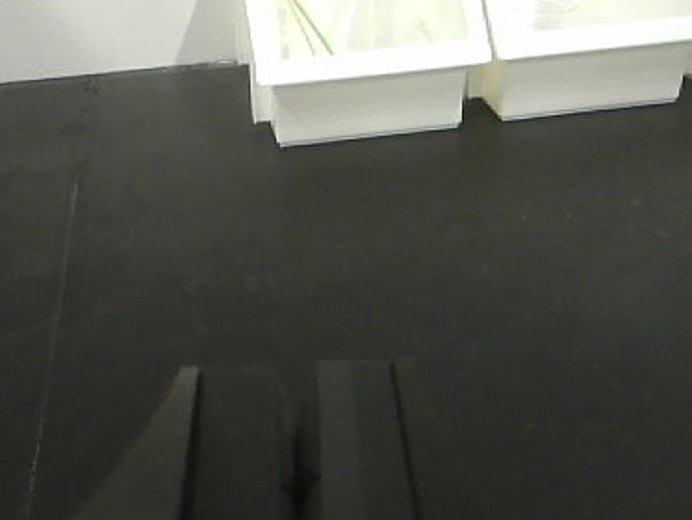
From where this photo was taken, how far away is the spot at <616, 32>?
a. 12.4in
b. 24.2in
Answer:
b.
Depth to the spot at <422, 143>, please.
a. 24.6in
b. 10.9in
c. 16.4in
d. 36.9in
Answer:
a.
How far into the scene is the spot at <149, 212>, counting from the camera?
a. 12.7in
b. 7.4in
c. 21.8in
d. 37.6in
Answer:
c.
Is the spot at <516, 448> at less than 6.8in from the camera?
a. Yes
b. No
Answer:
b.
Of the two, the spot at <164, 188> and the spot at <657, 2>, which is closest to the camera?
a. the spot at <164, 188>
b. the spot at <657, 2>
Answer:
a.
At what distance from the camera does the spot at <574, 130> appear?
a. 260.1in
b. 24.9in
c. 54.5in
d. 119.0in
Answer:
b.
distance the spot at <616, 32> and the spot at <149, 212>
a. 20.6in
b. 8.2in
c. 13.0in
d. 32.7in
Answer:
c.
